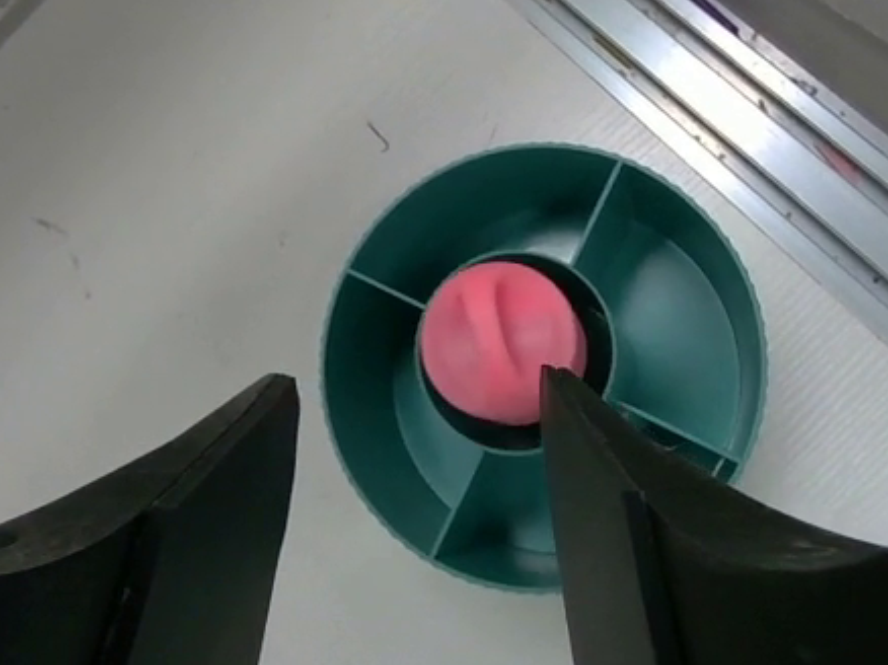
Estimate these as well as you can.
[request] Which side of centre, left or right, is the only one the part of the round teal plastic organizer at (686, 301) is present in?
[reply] Right.
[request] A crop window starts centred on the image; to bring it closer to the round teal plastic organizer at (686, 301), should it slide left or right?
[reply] Right.
